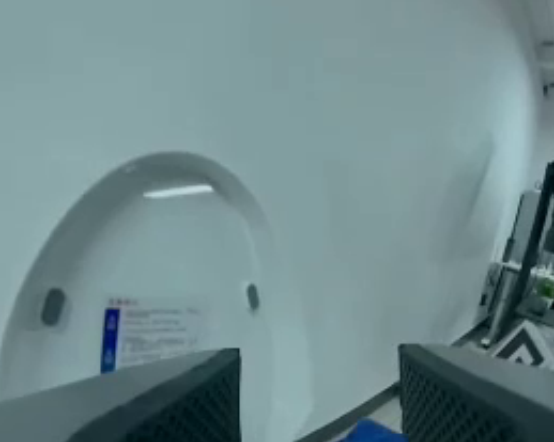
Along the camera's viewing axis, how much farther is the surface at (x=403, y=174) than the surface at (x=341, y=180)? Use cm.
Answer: 15.7 centimeters
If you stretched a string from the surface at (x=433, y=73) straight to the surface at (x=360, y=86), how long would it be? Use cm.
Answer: 37.4 centimeters
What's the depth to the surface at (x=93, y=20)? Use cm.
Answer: 33.9 centimeters
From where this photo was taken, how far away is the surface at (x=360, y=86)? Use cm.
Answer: 65.1 centimeters
